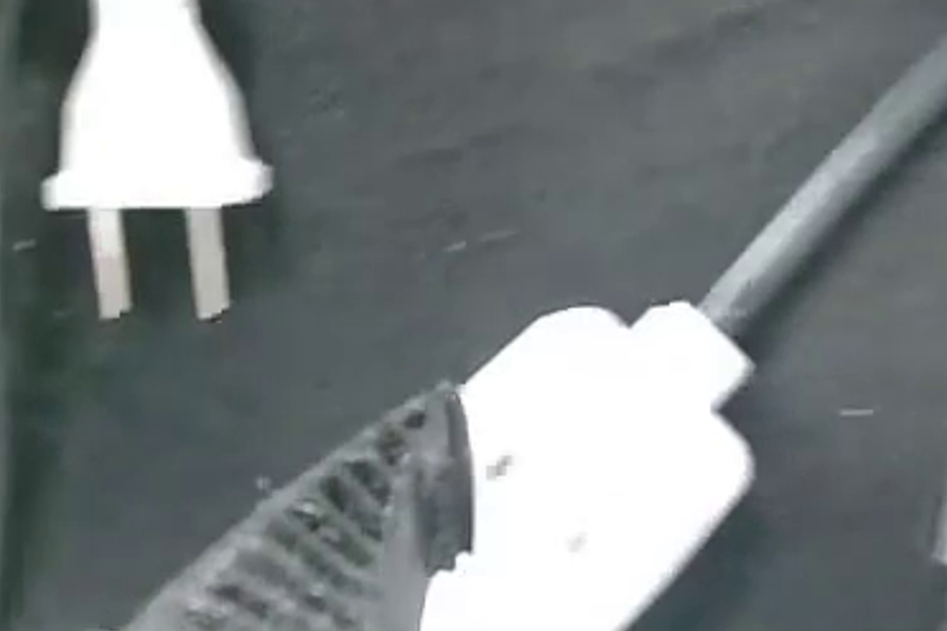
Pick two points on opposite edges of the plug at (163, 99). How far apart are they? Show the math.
Real size ≈ 2.1 cm
Edge pixels: (62, 134), (229, 78)
Size in pixels = sqrt((229 - 62)^2 + (134 - 78)^2) = 176 px
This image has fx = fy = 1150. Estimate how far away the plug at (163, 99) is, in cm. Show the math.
Distance = focal length * real size / size in pixels = 1150 * 2.1 / 176 = 13.7 cm
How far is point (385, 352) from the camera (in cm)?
14.8
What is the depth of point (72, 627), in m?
0.150
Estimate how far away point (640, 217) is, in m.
0.146
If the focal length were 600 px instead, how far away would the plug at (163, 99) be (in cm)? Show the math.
Distance = focal length * real size / size in pixels = 600 * 2.1 / 176 = 7.2 cm
